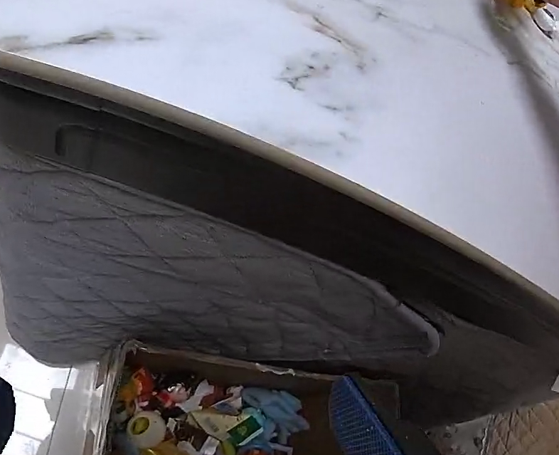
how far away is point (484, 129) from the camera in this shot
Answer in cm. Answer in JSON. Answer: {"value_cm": 25.6}
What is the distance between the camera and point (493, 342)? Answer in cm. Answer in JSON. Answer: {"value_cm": 35.0}
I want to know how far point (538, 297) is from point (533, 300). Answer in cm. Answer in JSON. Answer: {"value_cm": 0.8}
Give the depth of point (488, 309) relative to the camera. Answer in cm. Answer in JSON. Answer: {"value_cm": 26.6}
